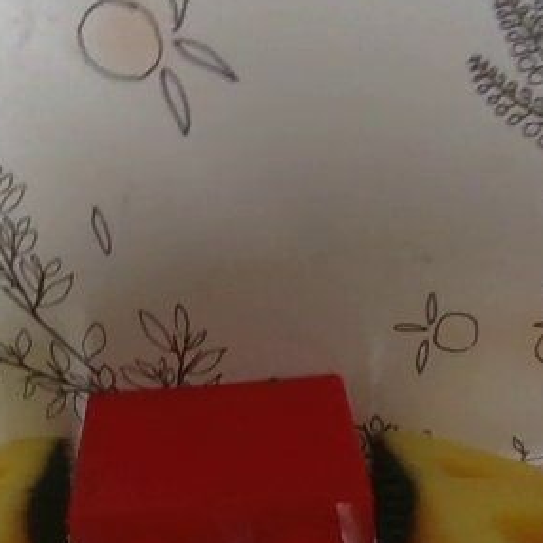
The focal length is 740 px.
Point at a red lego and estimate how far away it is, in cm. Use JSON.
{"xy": [211, 462], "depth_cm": 7.9}
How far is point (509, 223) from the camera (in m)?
0.08
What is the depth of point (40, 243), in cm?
8.2
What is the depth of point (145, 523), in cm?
7.4
